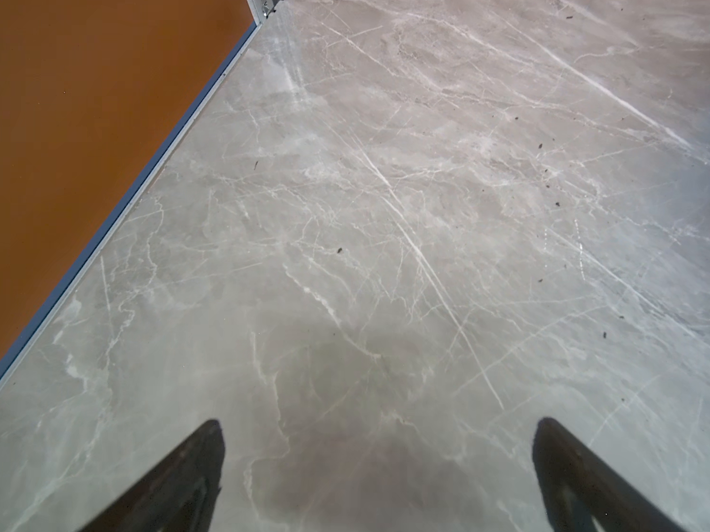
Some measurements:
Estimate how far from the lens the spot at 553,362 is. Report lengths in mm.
roughly 160 mm

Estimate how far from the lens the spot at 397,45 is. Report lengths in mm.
roughly 314 mm

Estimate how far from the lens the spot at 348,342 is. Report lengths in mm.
roughly 184 mm

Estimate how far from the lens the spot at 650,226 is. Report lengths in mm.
roughly 184 mm

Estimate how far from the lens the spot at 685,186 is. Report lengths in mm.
roughly 192 mm

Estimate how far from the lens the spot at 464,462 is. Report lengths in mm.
roughly 148 mm

